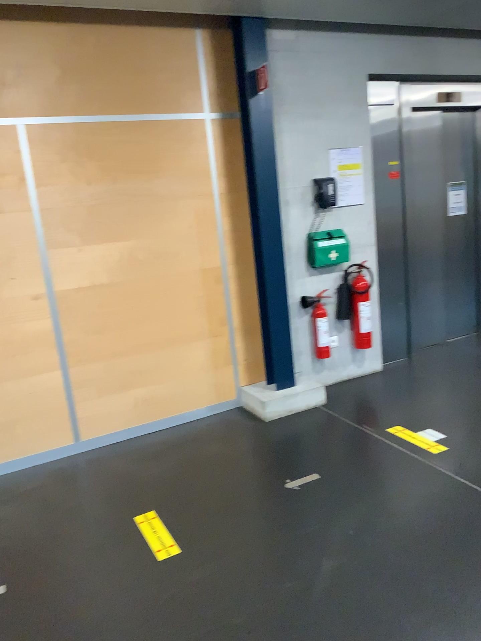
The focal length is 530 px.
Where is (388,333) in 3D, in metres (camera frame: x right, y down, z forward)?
(1.25, 0.16, 4.46)

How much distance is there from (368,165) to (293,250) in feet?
3.18

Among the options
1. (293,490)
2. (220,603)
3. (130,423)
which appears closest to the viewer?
(220,603)

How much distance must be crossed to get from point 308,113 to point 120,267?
1.76 meters

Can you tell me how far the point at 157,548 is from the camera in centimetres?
235

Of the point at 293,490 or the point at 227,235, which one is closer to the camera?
the point at 293,490

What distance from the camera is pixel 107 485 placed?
2.97 meters

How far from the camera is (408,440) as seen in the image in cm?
311

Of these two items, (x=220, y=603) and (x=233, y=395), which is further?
(x=233, y=395)

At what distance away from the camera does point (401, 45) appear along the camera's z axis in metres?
4.05

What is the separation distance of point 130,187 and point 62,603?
234 centimetres

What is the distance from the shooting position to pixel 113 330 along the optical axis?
11.4ft

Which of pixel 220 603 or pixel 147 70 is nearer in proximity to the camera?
pixel 220 603

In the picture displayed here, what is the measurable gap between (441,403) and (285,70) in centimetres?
253

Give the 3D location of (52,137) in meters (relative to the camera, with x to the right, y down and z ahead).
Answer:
(-1.10, -1.04, 3.15)

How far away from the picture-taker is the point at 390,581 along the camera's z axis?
2.02 m

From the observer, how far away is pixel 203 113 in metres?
3.54

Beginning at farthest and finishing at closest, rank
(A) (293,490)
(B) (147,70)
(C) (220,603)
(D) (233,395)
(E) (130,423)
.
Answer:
(D) (233,395)
(E) (130,423)
(B) (147,70)
(A) (293,490)
(C) (220,603)

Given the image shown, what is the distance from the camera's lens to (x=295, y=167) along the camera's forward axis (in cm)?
385

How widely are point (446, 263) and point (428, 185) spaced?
740 millimetres

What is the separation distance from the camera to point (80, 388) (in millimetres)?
3432

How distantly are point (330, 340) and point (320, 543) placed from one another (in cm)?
205

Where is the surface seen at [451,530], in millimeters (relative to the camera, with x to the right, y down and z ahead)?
(901, 927, 2268)
